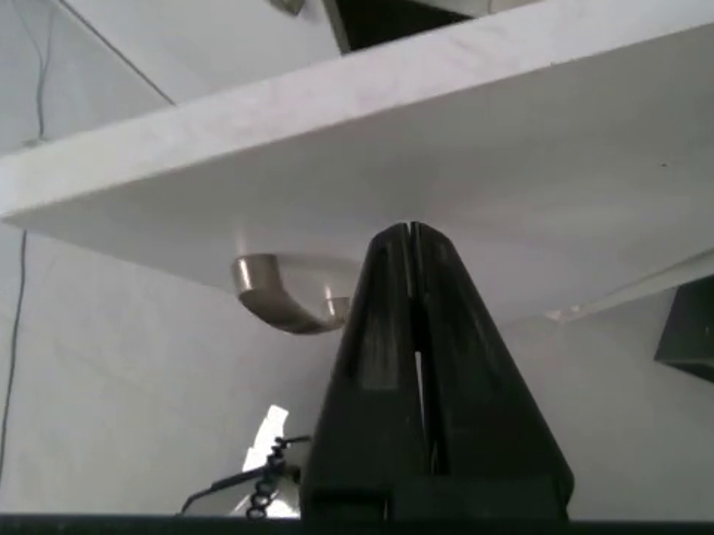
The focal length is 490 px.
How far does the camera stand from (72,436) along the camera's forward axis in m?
1.062

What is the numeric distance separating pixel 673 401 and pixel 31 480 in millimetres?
1294

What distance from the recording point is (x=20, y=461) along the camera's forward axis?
108.1cm

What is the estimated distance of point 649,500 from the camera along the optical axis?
0.818 metres

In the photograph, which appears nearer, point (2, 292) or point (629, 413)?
point (629, 413)

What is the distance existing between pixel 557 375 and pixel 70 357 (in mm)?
1022

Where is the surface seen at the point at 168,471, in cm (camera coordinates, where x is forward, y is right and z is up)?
(100.0, -38.2, -41.6)

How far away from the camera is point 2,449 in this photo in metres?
1.098

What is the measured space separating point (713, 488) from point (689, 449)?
0.070 metres

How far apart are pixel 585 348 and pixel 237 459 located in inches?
27.63

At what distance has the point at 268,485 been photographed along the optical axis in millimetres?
944

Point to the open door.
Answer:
(499, 121)

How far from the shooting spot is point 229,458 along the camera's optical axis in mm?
978

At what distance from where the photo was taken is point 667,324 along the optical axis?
32.51 inches

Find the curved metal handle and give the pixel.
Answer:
[280,290]

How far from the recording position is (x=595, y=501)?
2.739 feet

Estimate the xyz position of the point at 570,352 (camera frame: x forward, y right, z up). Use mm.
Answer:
(876, 390, -156)
